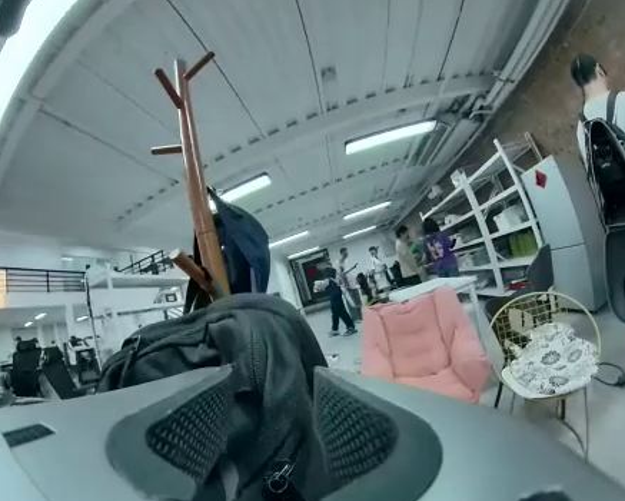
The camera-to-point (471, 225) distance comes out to 12.3 feet.
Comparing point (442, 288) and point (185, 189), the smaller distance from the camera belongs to point (442, 288).
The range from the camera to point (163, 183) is 8.0 feet.
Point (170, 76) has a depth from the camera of 4.1 feet.
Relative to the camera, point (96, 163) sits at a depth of 5.2 feet.
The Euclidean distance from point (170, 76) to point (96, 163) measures 4.4 feet.
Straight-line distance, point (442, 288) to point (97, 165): 11.3 feet.
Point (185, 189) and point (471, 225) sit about 15.9 feet from each other.
